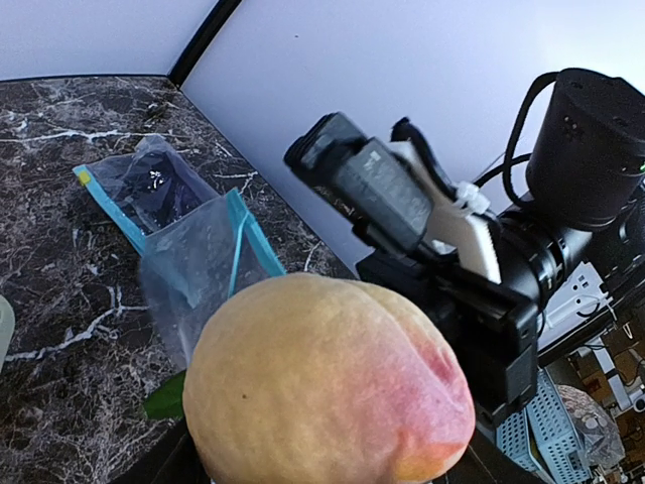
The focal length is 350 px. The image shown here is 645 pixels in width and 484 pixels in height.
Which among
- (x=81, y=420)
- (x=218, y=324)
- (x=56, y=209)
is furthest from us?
(x=56, y=209)

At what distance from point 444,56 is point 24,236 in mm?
652

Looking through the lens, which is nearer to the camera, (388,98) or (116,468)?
(116,468)

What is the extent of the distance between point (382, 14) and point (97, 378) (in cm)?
67.2

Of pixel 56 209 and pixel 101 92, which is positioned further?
pixel 101 92

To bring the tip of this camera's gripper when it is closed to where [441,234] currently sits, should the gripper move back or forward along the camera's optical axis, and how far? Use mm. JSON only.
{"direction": "forward", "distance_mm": 41}

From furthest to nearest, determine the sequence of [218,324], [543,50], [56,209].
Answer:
[543,50] > [56,209] > [218,324]

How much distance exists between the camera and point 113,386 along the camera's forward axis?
0.238m

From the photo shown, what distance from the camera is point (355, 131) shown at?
0.356 feet

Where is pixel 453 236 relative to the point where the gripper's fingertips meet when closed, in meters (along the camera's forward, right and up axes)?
(0.038, 0.053, 0.057)

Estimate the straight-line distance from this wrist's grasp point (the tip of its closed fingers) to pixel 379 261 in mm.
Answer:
99

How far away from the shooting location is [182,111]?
58.2 cm

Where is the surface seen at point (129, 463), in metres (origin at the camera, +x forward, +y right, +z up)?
(0.067, -0.047, -0.056)

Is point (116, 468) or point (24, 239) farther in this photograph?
point (24, 239)

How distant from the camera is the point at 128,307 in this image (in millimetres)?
295

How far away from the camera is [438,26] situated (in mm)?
497

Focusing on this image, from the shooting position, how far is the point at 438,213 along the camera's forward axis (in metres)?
0.125

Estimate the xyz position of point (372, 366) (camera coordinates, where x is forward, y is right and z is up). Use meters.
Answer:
(0.064, 0.011, -0.024)

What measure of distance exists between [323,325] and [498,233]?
0.404 ft

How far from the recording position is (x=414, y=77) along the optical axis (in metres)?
0.546

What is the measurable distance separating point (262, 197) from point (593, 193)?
1.701 feet

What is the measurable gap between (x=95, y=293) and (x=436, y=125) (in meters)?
0.569

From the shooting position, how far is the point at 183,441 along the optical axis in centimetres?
6.8

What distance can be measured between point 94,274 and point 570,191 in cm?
36.9

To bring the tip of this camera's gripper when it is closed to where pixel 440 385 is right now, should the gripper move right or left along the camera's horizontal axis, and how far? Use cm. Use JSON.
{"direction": "right", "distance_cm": 2.4}

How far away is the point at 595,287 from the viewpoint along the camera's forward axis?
33.9cm

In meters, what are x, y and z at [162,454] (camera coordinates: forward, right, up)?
(0.062, -0.034, -0.047)
